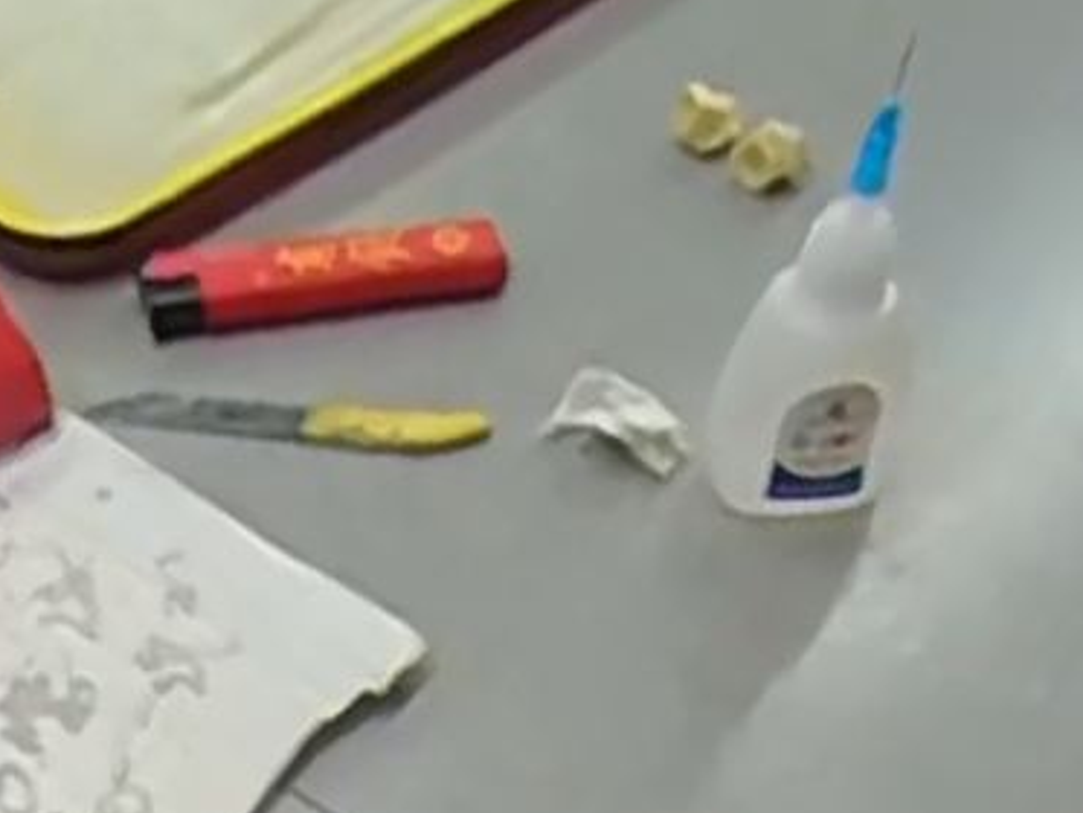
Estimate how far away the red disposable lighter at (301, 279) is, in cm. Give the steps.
Opposite edges: (140, 300), (506, 251)
Real span ≈ 8.0 cm
Span in pixels = sqrt((506 - 140)^2 + (300 - 251)^2) = 369 px
Focal length ≈ 2180 px
Distance from the camera = focal length * real span / span in pixels = 2180 * 8.0 / 369 = 47.3 cm
